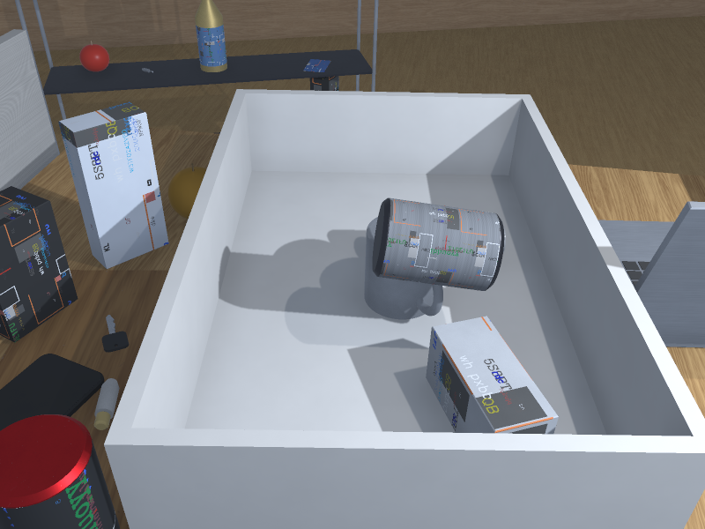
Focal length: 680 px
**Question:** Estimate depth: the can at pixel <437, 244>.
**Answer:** 59.6 cm

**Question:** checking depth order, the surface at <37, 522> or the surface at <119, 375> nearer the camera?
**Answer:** the surface at <37, 522>

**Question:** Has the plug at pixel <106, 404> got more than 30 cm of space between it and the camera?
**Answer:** yes

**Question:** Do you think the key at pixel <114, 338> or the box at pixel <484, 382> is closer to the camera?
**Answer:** the box

